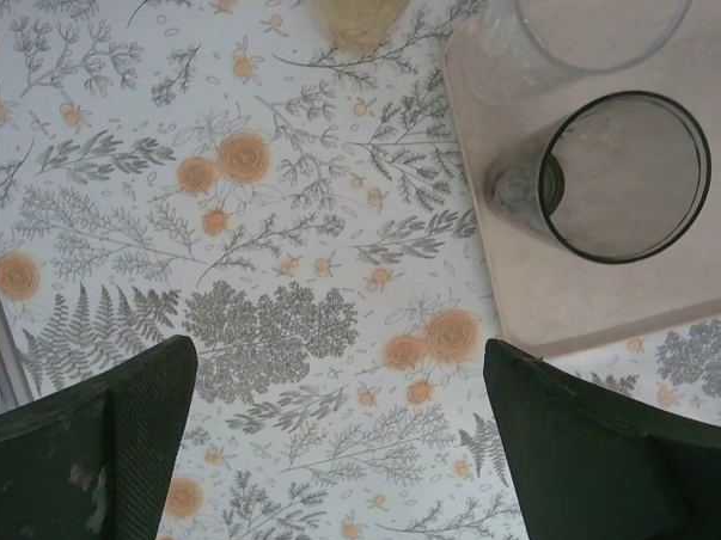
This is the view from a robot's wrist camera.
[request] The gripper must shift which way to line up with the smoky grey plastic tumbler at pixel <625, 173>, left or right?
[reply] Right.
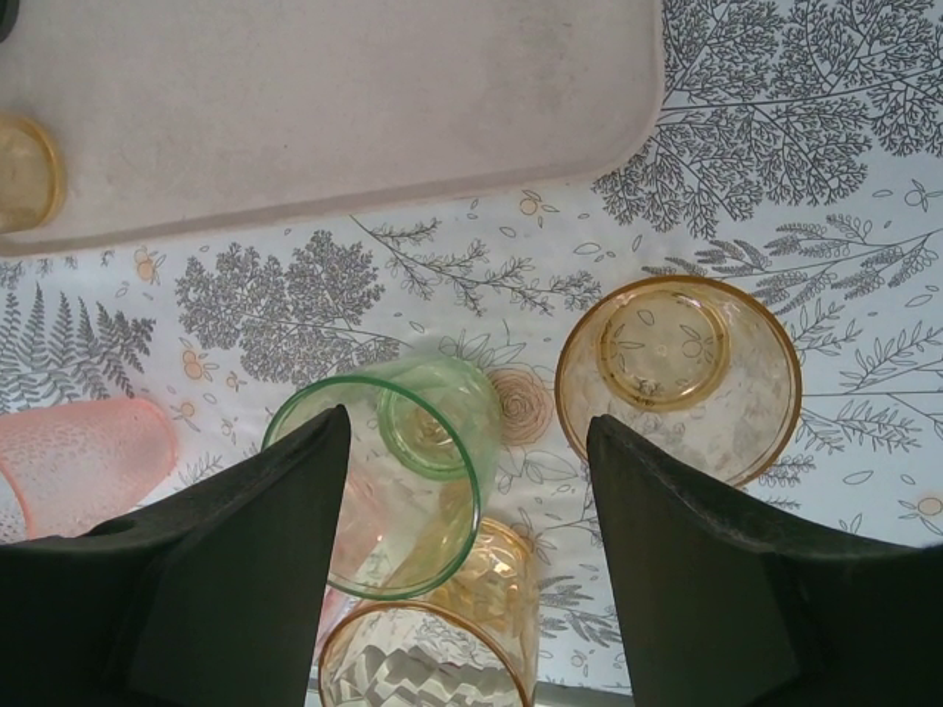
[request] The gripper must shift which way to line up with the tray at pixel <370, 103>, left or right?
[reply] Left.
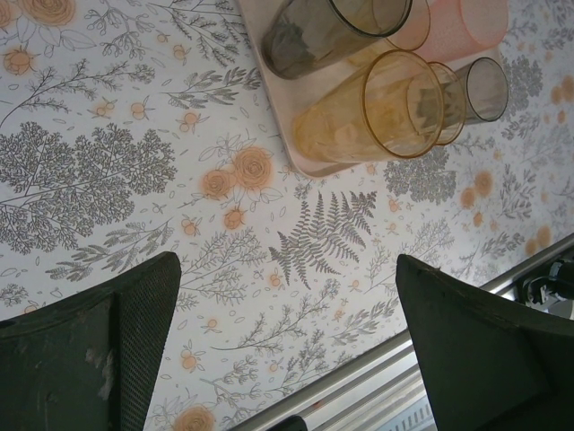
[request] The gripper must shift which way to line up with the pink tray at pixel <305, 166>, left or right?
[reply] Right.
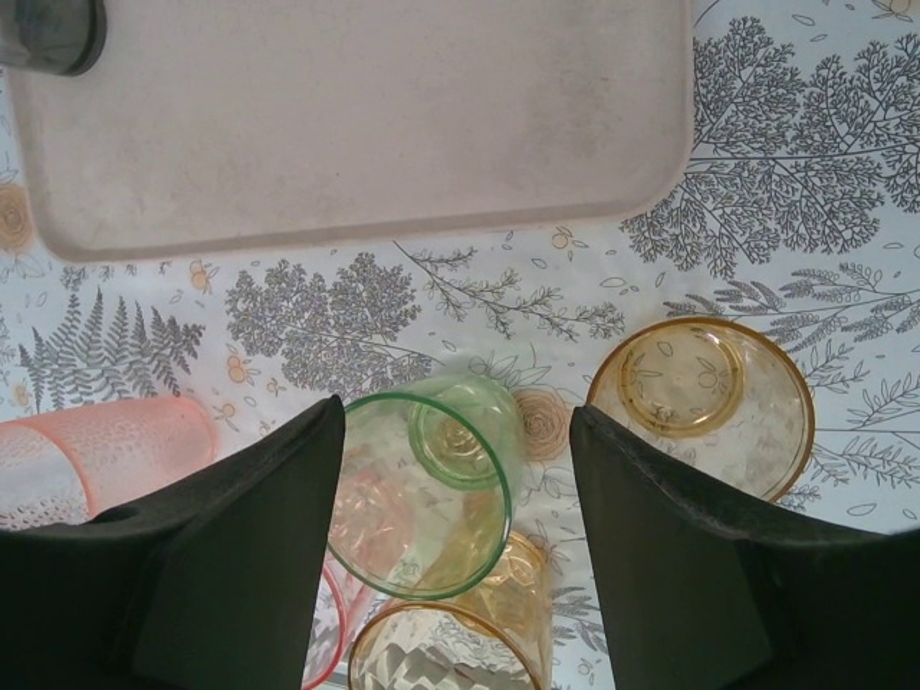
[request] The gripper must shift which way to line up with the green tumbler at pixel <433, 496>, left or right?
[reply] Left.
